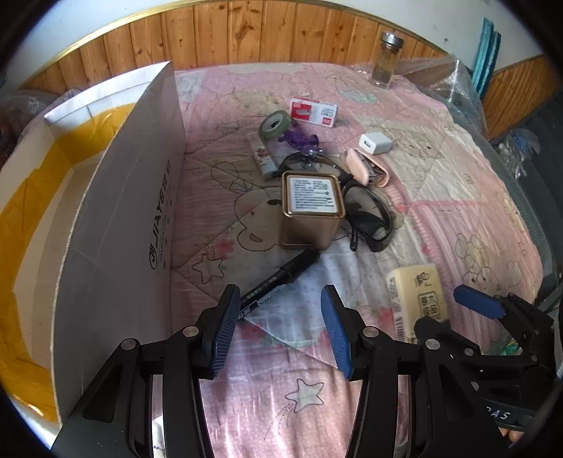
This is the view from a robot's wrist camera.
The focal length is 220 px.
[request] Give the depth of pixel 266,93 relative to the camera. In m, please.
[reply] Close to 0.357 m.
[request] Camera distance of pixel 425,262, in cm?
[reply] Looks like 19.2 cm.
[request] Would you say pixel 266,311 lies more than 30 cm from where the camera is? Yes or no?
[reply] no
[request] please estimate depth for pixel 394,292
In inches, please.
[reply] 6.4 in from the camera.
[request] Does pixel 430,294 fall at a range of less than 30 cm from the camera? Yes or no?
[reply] yes
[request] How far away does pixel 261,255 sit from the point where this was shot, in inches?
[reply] The depth is 7.3 in.
